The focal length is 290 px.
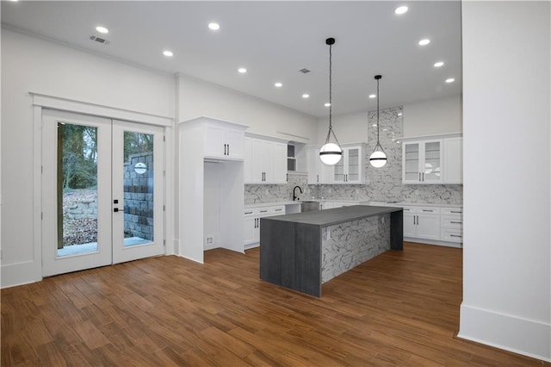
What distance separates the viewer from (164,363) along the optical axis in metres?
2.21

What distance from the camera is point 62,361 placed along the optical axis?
7.35 ft

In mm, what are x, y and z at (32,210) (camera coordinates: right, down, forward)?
(-3304, 368, 4004)

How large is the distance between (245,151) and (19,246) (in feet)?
13.1

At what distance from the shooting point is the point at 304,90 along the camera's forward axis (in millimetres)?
6352

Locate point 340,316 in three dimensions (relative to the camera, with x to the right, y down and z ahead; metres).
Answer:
(0.66, 1.34, 2.98)

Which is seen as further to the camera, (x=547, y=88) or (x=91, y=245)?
(x=91, y=245)

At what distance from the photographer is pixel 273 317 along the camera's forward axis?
2955 millimetres

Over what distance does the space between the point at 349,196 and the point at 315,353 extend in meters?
6.26

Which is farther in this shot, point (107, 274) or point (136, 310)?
point (107, 274)

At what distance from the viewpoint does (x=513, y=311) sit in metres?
2.39

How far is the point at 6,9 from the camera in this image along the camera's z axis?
11.3ft

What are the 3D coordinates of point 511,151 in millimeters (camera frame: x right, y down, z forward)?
(1903, -260, 2373)

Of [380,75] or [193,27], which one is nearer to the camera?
[193,27]

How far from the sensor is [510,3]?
236 centimetres

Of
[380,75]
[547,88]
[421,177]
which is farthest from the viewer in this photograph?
[421,177]

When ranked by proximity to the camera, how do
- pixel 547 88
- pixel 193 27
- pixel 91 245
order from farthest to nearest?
pixel 91 245 > pixel 193 27 > pixel 547 88

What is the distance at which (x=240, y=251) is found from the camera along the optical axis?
18.9 feet

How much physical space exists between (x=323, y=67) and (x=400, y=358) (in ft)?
14.4

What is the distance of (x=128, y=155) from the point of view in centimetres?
501

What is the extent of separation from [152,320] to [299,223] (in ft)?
6.19

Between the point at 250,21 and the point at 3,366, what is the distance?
13.3 feet

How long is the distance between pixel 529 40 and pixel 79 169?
215 inches
